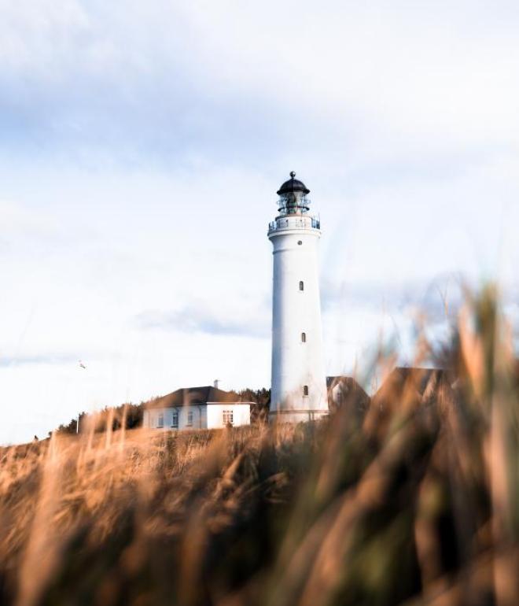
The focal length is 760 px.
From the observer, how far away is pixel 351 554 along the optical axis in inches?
78.0

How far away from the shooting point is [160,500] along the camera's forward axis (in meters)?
3.02

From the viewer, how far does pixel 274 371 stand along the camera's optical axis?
31.4m

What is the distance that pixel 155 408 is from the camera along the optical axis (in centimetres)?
361

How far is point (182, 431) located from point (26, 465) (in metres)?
1.34

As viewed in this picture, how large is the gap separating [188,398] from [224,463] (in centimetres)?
40

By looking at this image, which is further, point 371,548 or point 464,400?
point 464,400

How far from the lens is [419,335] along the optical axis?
2779 mm

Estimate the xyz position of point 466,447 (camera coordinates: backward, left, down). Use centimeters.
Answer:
(-219, -60, 42)

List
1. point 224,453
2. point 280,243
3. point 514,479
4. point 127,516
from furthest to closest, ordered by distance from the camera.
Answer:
point 280,243, point 224,453, point 127,516, point 514,479

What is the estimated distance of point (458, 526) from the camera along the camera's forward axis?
1874mm

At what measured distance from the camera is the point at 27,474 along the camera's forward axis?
4.11 m

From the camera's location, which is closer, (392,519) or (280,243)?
(392,519)

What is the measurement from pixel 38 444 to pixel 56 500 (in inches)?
132

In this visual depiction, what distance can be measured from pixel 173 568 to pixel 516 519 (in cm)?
94

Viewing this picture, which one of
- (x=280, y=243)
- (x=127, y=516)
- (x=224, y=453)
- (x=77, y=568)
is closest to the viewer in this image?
(x=77, y=568)

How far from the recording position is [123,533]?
2.57 meters

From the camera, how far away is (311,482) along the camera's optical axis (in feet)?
7.13

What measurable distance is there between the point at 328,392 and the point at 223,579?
2.10 meters

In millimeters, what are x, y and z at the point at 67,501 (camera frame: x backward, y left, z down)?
(-3369, 850, 878)

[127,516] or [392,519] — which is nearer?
[392,519]

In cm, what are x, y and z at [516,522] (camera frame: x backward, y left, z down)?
(-189, -64, 54)

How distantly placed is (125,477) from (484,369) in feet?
7.07
